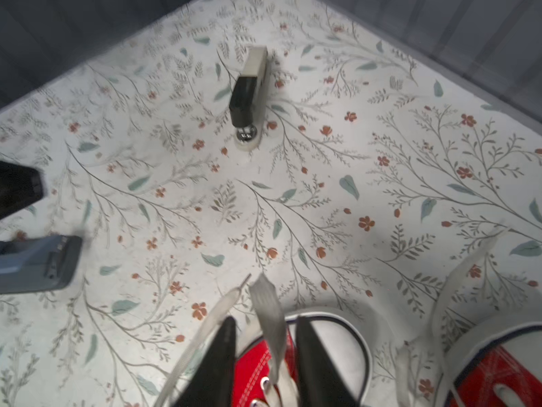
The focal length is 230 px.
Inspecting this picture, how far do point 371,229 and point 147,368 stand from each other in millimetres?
261

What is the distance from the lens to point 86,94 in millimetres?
366

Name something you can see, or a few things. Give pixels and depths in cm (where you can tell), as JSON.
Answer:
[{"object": "loose lace", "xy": [267, 317]}, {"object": "beige-and-black stapler", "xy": [249, 99], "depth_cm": 26.1}]

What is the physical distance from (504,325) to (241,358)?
0.697 feet

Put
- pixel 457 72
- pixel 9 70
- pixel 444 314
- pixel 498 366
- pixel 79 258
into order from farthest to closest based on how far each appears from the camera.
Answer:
pixel 9 70 > pixel 457 72 > pixel 79 258 > pixel 444 314 > pixel 498 366

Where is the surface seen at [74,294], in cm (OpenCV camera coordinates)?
(-21.7, 9.4, 25.1)

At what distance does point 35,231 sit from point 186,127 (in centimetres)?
22.4

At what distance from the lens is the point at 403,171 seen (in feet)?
0.900

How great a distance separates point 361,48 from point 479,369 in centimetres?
38.7

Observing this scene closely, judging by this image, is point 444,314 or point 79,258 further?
point 79,258

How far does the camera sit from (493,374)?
0.557ft

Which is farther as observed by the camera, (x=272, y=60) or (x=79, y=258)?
(x=272, y=60)

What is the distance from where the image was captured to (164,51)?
390 millimetres

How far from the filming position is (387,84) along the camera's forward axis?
12.77 inches

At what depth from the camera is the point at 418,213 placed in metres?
0.255

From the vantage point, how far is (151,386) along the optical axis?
215 millimetres

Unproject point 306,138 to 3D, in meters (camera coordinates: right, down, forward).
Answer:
(0.047, -0.081, 0.302)

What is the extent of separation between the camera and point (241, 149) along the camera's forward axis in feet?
0.991
